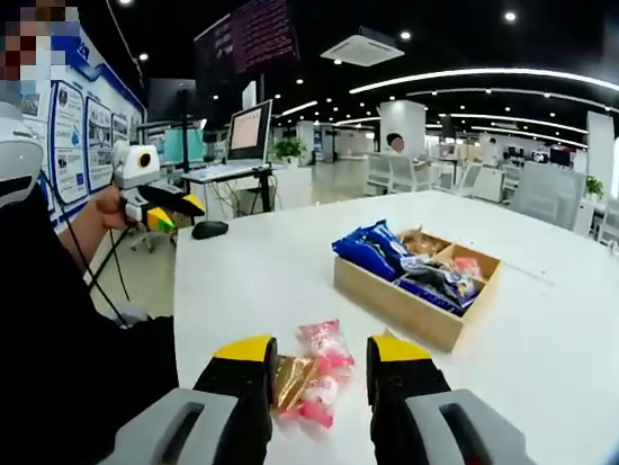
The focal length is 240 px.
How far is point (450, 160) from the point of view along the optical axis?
2.952 metres

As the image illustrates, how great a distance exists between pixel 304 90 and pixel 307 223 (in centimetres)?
520.2

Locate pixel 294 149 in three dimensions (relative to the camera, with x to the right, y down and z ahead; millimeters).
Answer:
(-149, -786, 2146)

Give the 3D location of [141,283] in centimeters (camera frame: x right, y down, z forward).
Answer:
(-149.6, 44.9, 168.4)

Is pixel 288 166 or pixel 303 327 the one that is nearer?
pixel 303 327

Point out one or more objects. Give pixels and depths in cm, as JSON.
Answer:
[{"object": "packets", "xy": [313, 375], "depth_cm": 18.1}, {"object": "tray", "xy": [414, 288], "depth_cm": 25.0}]

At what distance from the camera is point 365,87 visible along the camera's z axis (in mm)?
4356

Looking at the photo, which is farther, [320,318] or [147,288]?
[147,288]

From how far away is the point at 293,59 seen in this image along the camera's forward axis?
62.6 cm

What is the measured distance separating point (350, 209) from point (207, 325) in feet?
1.938

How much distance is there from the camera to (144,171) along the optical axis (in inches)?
11.95

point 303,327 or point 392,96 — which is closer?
point 303,327

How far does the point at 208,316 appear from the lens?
281mm

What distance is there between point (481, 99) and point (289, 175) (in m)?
5.134

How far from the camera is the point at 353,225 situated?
1.994 feet

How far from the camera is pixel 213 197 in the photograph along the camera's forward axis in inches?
67.85

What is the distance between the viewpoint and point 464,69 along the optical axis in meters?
2.608

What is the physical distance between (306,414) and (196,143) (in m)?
1.824
